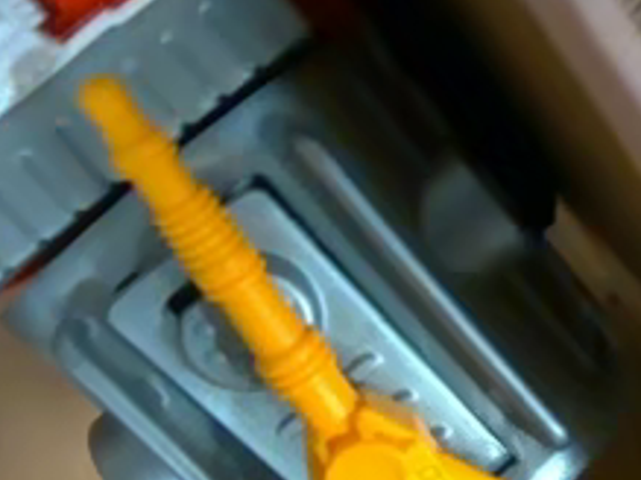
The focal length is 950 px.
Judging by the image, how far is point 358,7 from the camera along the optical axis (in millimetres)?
109

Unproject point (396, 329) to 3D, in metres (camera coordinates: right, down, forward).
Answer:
(0.008, 0.009, 0.098)

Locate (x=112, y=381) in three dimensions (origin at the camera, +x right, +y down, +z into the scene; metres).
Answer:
(-0.021, 0.015, 0.105)

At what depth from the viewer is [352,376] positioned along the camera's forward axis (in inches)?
3.86

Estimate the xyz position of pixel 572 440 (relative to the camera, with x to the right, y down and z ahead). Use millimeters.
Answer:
(27, 22, 101)

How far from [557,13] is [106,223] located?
61 millimetres

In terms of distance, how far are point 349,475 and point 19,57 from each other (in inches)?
2.09

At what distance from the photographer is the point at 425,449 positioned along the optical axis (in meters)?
0.08

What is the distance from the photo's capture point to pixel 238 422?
4.00 inches

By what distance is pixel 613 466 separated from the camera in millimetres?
161

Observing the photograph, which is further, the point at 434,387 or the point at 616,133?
the point at 434,387

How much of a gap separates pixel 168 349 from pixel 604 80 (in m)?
0.06

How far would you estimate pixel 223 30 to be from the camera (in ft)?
0.33

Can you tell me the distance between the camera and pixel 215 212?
84 millimetres

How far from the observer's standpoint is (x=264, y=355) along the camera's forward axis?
83mm

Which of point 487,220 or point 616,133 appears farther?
point 487,220

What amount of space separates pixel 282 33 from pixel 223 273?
29 mm

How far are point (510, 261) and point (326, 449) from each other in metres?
0.03

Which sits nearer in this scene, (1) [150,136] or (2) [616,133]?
(2) [616,133]

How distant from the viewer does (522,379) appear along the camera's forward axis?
99mm
